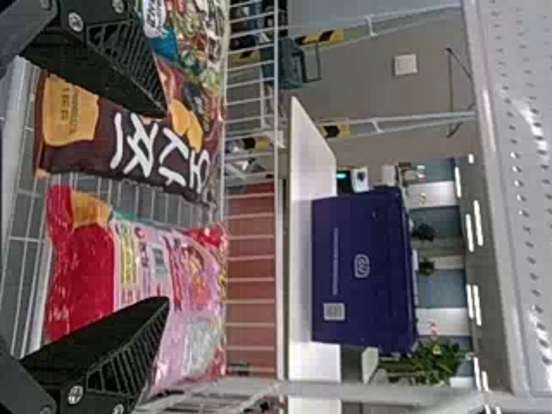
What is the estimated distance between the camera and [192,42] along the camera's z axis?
1.405ft

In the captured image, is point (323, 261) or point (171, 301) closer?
point (171, 301)

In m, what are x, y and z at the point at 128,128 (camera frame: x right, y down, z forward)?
(-0.121, -0.065, 0.323)

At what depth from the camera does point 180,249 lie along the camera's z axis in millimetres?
361

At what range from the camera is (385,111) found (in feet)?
7.125

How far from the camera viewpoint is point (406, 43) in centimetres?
218.7

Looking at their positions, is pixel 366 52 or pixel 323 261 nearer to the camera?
pixel 323 261

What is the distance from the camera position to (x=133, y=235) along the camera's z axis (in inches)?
12.12

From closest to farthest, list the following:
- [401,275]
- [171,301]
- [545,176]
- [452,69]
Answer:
1. [171,301]
2. [545,176]
3. [401,275]
4. [452,69]

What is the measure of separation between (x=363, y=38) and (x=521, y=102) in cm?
215.0

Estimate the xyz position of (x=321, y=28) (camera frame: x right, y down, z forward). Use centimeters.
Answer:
(30.5, -118.5, 245.2)

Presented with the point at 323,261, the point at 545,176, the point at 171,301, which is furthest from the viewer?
the point at 323,261

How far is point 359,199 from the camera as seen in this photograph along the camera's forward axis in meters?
1.281

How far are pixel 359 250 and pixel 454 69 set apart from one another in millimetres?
1444

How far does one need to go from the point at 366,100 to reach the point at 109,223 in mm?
2157

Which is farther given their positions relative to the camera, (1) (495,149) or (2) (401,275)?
(2) (401,275)

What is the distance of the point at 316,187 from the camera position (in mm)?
1462

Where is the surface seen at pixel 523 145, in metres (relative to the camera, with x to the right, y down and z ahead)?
(0.266, -0.066, 0.376)

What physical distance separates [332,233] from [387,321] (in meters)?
0.346

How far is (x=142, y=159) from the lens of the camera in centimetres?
34.0

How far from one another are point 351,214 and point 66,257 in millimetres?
1089

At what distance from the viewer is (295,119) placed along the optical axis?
1.326 meters

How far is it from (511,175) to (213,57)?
37.7 cm
